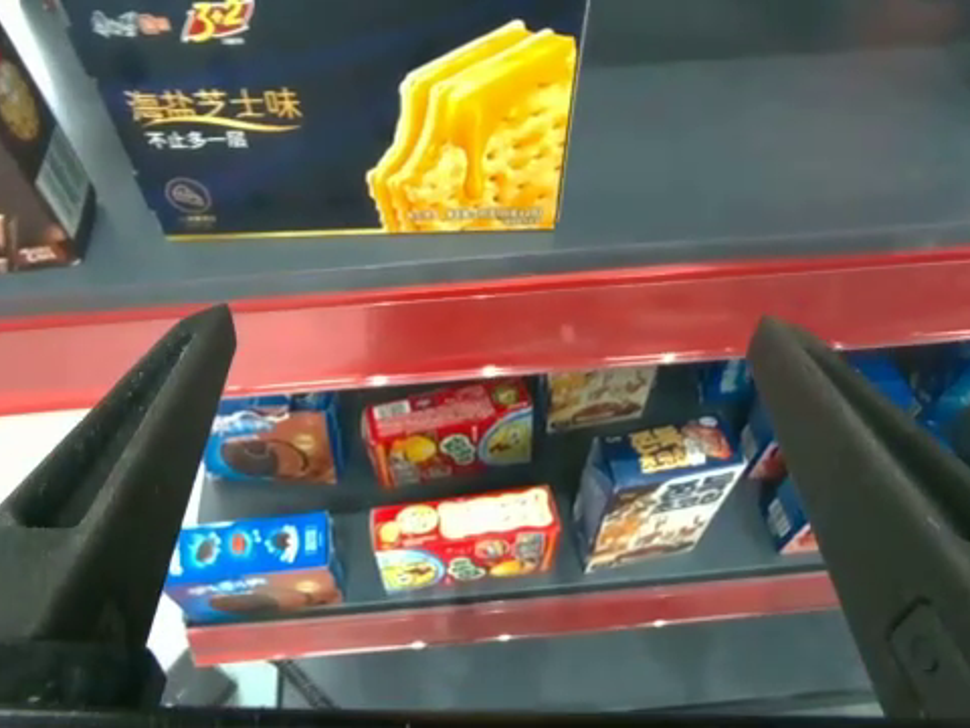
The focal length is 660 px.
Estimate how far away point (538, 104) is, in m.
0.224
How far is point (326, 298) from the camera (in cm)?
26.0
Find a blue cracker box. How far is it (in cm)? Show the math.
Location: (378, 112)
Opposite edges: (114, 118), (568, 118)
Span in pixels = 568 - 114 = 454 px
Actual span ≈ 15.8 cm
Depth = focal length · actual span / span in pixels = 660 · 15.8 / 454 = 23.0 cm
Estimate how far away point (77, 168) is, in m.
0.273
